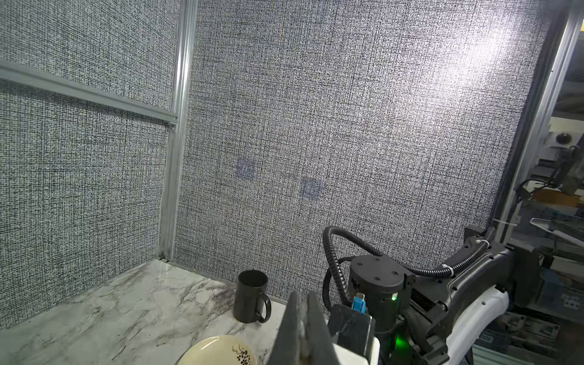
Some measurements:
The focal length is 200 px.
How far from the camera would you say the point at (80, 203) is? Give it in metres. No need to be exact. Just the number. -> 0.51
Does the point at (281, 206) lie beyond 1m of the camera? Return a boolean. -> false
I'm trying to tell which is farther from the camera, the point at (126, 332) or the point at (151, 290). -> point at (151, 290)
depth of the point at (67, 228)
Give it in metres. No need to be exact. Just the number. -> 0.49
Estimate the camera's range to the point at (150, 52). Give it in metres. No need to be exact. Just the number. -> 0.60
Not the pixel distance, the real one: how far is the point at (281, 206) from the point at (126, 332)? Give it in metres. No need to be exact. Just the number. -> 0.45
